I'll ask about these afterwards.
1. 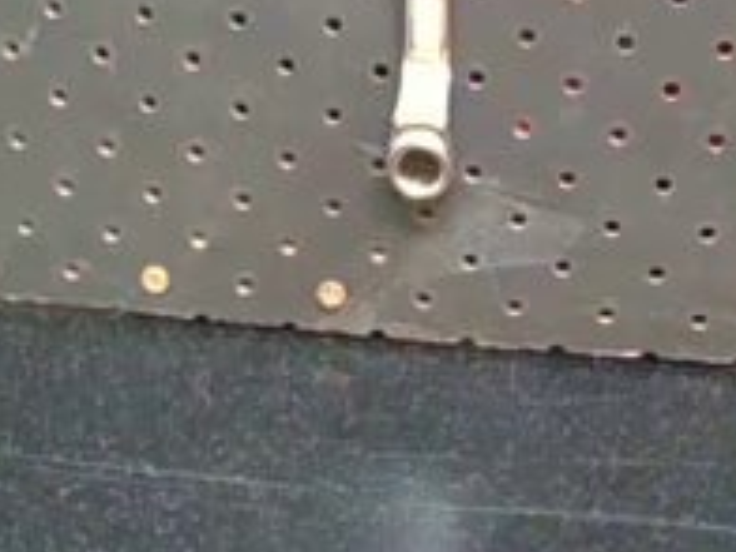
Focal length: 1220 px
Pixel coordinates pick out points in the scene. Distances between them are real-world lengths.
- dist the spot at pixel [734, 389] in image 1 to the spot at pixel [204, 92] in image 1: 17.0 centimeters
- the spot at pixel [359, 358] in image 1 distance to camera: 35.7 centimeters
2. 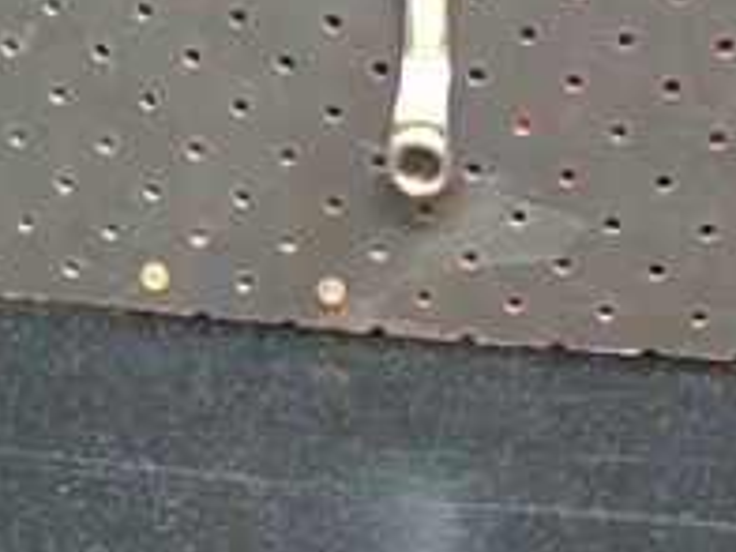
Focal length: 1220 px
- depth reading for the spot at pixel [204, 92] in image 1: 34.2 centimeters
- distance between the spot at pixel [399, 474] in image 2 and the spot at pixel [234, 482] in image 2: 4.2 centimeters
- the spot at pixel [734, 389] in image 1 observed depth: 33.8 centimeters
